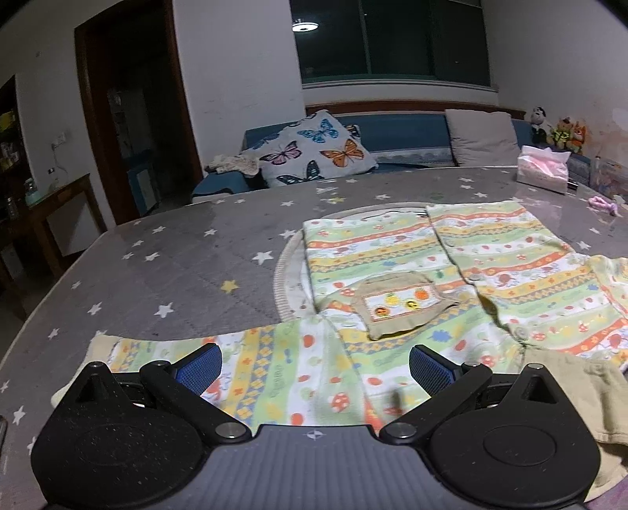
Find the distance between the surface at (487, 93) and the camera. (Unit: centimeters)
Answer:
approx. 215.4 cm
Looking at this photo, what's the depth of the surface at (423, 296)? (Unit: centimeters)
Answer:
approx. 24.7 cm
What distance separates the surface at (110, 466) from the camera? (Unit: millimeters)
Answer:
approx. 37 mm
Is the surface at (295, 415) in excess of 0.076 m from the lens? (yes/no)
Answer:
yes
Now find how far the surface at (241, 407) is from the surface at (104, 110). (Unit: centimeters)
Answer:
approx. 258.2 cm
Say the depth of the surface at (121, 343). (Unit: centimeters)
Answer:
approx. 22.7 cm
